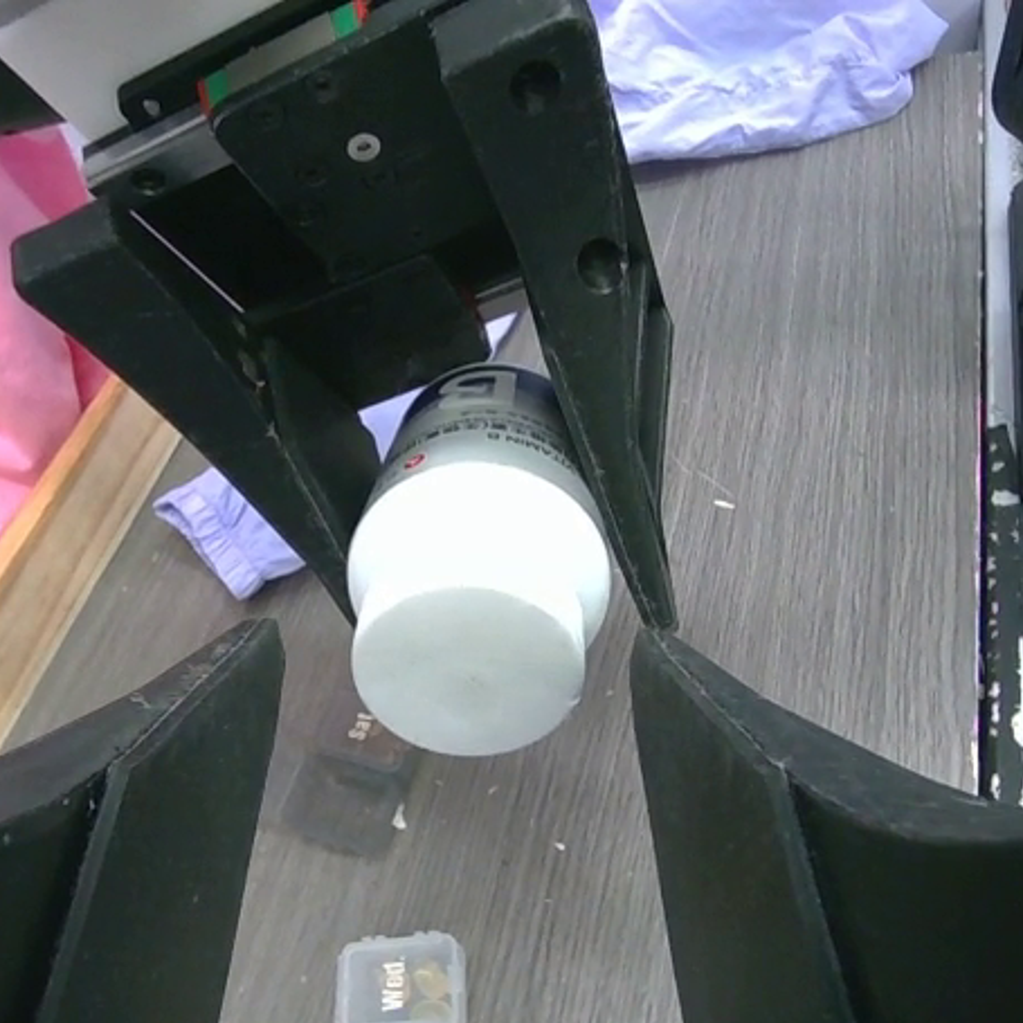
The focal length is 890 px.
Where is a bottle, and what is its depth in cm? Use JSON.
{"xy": [477, 567], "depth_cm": 13.8}
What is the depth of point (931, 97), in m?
0.502
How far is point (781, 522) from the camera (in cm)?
35.9
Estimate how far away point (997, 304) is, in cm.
39.4
